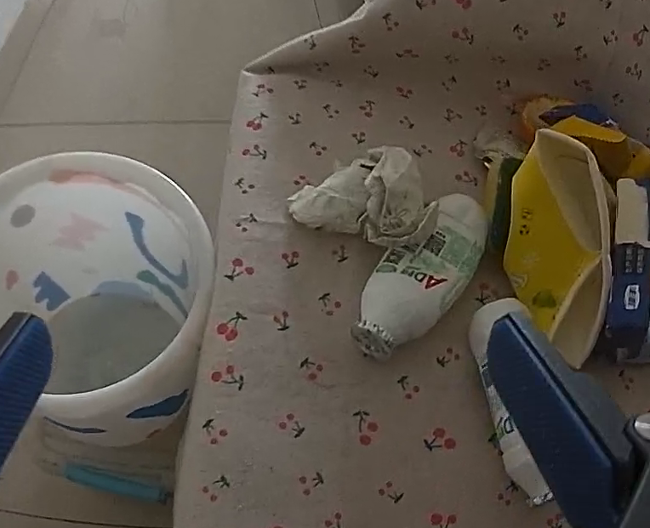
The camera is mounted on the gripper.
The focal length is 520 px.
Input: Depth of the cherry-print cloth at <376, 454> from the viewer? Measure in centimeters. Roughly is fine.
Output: 26 cm.
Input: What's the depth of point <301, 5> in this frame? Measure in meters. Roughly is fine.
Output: 1.02 m.
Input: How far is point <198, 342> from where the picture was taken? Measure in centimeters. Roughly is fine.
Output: 29 cm.
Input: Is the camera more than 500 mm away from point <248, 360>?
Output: No.
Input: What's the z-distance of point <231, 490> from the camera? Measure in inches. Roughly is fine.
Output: 9 in.
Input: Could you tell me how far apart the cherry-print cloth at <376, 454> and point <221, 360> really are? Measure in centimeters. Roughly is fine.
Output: 9 cm.
